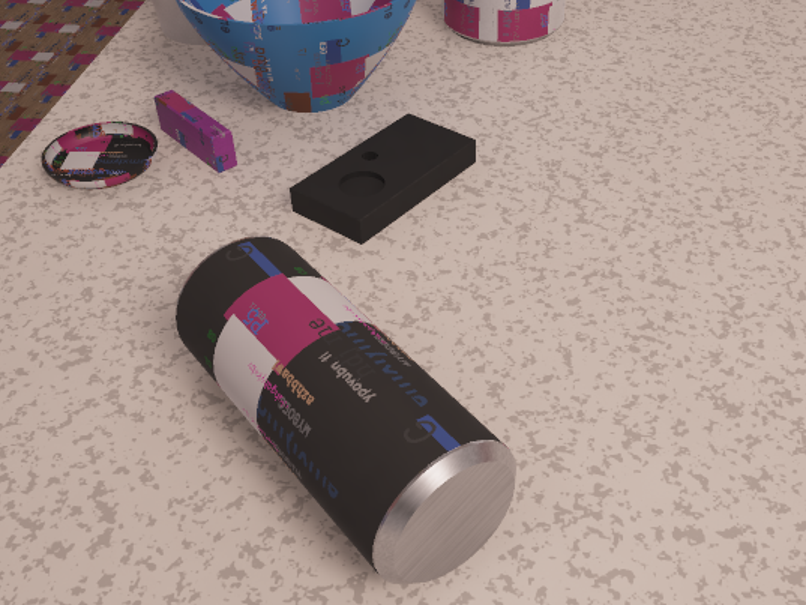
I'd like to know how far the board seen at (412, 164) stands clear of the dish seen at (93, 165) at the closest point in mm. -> 77
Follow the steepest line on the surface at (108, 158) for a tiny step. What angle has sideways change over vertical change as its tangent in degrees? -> 90
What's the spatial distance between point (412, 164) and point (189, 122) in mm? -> 111
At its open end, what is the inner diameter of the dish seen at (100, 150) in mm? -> 51
